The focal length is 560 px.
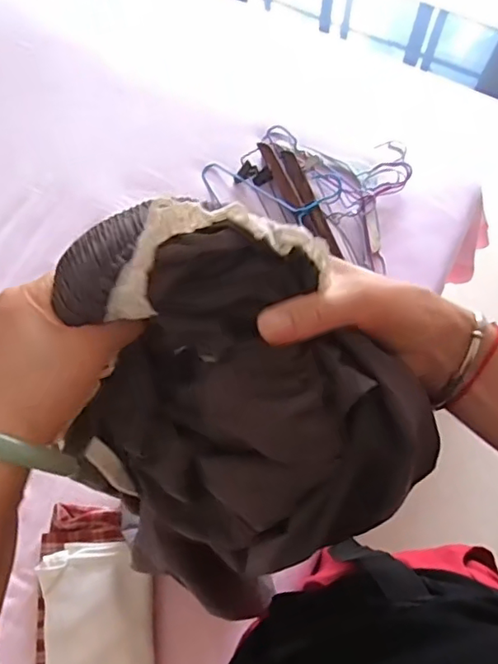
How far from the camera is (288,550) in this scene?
1.191ft

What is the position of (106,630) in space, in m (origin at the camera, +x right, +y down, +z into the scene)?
(-0.205, 0.431, 0.785)

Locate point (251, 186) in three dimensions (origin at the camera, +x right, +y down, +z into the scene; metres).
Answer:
(0.005, -0.269, 1.063)

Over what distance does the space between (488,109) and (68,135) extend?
1.111m

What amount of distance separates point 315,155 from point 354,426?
33.24 inches

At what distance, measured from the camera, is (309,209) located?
1.013 metres

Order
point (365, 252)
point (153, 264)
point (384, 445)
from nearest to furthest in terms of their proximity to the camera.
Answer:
point (153, 264) → point (384, 445) → point (365, 252)

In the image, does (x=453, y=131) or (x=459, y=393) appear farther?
(x=453, y=131)

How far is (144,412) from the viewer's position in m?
0.327

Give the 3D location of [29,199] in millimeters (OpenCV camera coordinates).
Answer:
(-411, -247, 1066)

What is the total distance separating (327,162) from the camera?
1059 millimetres

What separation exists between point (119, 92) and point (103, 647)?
962 millimetres

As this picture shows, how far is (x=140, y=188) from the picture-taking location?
1060 mm

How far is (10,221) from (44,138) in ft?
0.559

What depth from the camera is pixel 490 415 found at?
1.078ft

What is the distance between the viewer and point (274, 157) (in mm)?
1055

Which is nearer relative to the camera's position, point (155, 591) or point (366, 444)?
point (366, 444)

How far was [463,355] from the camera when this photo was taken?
317 mm

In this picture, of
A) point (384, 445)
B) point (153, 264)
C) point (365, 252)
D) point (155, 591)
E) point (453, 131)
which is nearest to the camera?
point (153, 264)

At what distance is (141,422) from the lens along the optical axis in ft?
1.079

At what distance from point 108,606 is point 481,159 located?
4.428 ft

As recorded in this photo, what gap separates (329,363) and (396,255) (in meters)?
0.775
